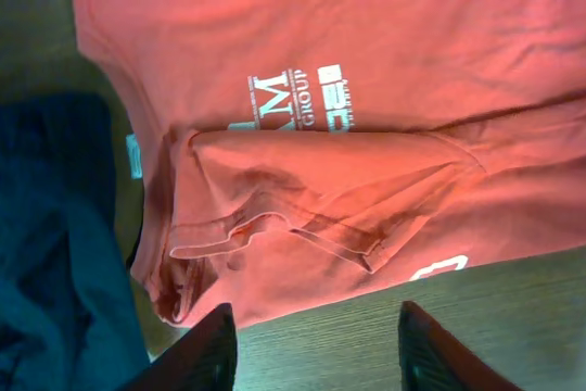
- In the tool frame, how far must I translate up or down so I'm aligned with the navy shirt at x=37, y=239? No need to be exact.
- Down by 5 centimeters.
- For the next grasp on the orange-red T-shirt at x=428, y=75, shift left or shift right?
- Right.
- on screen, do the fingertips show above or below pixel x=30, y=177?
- Below.
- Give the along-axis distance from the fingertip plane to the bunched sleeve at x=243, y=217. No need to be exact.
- 13 centimeters.
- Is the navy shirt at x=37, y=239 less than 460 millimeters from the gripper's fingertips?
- Yes.
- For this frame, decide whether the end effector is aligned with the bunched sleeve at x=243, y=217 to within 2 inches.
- No.
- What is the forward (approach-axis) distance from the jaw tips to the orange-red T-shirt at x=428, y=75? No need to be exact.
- 18 centimeters.
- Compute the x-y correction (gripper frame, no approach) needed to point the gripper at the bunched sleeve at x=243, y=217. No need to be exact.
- Left by 5 centimeters and down by 4 centimeters.
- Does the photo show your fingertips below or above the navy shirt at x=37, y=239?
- Below.
